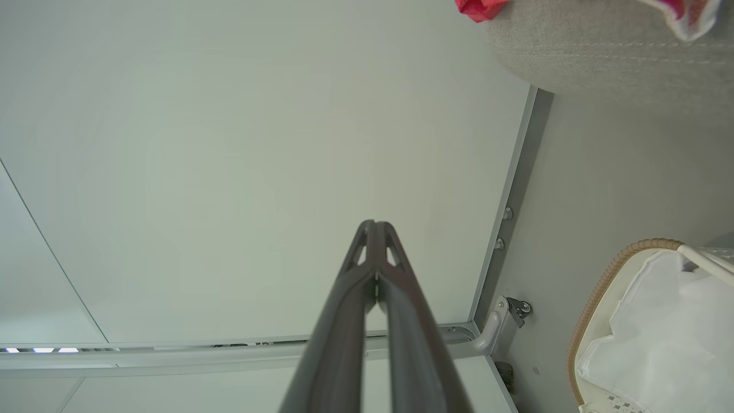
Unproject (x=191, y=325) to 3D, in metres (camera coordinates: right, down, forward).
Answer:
(-0.529, 0.363, 0.841)

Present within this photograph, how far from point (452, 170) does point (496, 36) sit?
41.5cm

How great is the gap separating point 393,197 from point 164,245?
591 mm

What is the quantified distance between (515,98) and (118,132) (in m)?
0.857

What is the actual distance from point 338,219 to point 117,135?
51.0 centimetres

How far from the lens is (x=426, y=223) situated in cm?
75.9

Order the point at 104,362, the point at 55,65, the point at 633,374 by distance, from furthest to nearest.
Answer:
the point at 104,362 > the point at 55,65 > the point at 633,374

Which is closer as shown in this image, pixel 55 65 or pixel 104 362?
pixel 55 65

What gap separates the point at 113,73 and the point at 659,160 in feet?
3.190

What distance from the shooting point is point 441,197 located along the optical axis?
72.4cm

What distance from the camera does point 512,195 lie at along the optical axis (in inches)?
32.22

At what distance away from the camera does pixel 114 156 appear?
590 millimetres

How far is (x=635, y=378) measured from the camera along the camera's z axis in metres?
0.381

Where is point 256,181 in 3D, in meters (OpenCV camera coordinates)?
(-0.255, -0.057, 0.658)

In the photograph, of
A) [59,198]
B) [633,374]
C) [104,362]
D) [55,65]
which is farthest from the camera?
[104,362]

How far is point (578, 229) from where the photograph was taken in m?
0.586

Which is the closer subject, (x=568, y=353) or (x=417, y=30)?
(x=568, y=353)

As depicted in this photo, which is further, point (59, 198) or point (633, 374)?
point (59, 198)

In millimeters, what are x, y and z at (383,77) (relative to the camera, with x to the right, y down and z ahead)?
(37, -268, 585)

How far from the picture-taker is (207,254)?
0.730 m

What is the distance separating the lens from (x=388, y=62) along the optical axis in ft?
1.877

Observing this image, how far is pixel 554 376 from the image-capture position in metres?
0.657

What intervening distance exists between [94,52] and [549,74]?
2.441 ft
